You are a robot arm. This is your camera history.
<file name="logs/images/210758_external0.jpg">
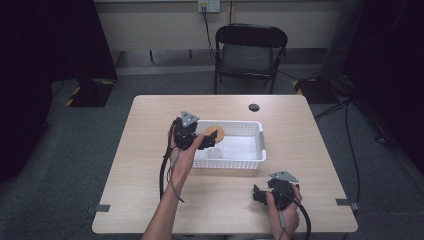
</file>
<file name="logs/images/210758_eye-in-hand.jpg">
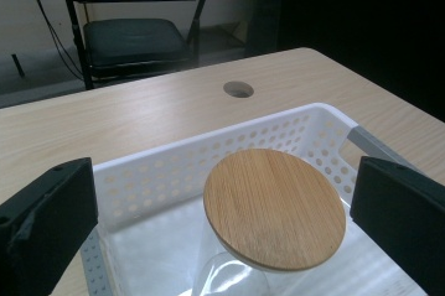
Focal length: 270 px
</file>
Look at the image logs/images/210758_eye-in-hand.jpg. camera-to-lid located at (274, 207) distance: 13 centimetres
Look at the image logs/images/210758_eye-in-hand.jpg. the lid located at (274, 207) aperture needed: 7 centimetres
